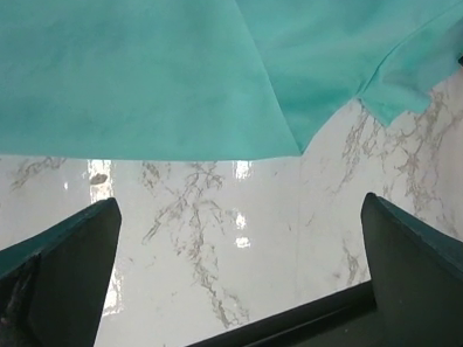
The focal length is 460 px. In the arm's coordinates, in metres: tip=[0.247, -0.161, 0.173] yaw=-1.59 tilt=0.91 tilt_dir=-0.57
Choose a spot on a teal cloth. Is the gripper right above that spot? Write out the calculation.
Teal cloth: at (164, 15)
Where the gripper would land: (92, 153)
Error right in the image ≈ 0.047 m
Error up in the image ≈ 0.085 m
Image right, in the arm's axes = (cos(yaw), sin(yaw)) = (cos(-1.59), sin(-1.59)) = (-0.019, -1.000)
Image up, in the arm's axes = (-sin(yaw), cos(yaw)) = (1.000, -0.019)
Move = error right × image right + error up × image up = 0.047 × (-0.019, -1.000) + 0.085 × (1.000, -0.019) = (0.084, -0.049) m
Target = tip + move = (0.247, -0.161) + (0.084, -0.049) = (0.331, -0.210) m
Length of the move = √(0.084² + (-0.049)²) = 0.097 m
Lined up (within 0.02 m)? 0.097 ≥ 0.02, so no
